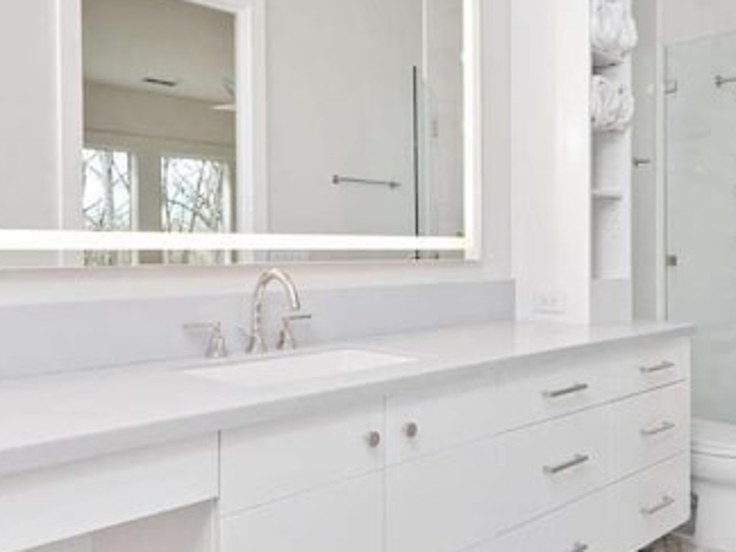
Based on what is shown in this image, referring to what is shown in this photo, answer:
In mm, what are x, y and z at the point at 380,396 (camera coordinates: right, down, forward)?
(27, 224, 1426)

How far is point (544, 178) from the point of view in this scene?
2.53 metres

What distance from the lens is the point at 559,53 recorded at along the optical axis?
2485mm

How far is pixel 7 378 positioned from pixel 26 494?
49 cm

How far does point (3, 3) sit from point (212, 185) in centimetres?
55

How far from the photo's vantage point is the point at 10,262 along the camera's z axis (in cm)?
152

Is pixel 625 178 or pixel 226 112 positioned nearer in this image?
pixel 226 112

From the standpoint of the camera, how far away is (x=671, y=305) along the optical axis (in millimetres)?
3094

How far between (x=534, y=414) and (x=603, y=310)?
849 millimetres

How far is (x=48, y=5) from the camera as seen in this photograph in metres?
1.56

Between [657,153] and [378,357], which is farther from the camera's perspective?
[657,153]

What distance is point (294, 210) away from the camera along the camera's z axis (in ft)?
6.54

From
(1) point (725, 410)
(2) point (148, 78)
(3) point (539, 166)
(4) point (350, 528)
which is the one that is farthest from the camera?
(1) point (725, 410)

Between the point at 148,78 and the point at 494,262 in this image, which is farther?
the point at 494,262

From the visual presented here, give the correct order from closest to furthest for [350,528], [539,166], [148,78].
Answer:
1. [350,528]
2. [148,78]
3. [539,166]

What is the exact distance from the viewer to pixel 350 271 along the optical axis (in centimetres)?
213

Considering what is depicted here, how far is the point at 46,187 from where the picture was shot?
1568mm

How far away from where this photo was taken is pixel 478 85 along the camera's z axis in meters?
2.46

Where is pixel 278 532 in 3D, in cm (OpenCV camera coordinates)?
(-14, 42, 128)

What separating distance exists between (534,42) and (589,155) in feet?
1.47

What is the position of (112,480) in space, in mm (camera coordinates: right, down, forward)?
(-354, 287, 1115)

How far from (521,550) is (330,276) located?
844 mm

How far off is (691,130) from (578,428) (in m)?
1.79
